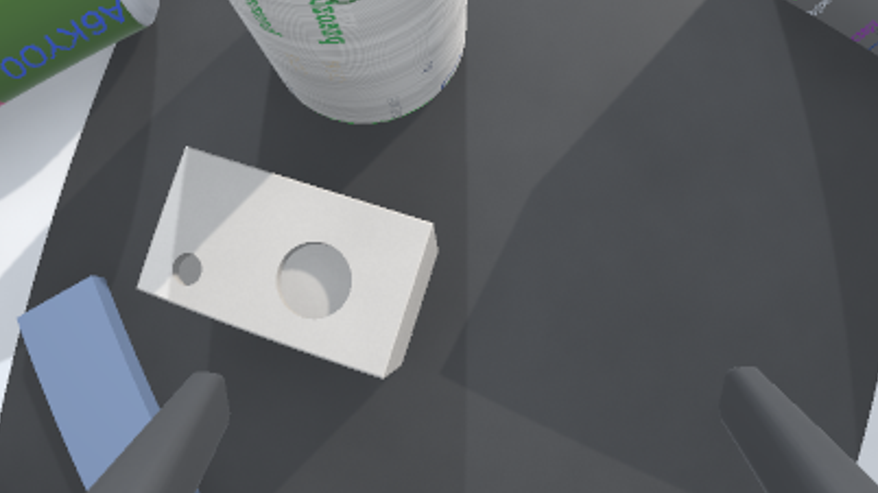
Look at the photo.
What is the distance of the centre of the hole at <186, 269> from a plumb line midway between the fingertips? 0.072 meters
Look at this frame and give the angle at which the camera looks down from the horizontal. 83 deg
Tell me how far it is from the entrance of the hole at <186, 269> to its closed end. 0.005 meters
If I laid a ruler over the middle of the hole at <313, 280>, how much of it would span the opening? 0.018 meters
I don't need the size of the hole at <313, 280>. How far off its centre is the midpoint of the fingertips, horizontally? 0.042 meters
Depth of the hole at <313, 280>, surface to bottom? 0.004 meters
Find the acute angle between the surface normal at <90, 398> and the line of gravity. 0 deg
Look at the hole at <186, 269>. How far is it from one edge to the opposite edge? 0.008 meters
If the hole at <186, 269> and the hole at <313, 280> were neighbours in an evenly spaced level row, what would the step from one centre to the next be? 0.032 meters
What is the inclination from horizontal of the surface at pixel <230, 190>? 0 deg
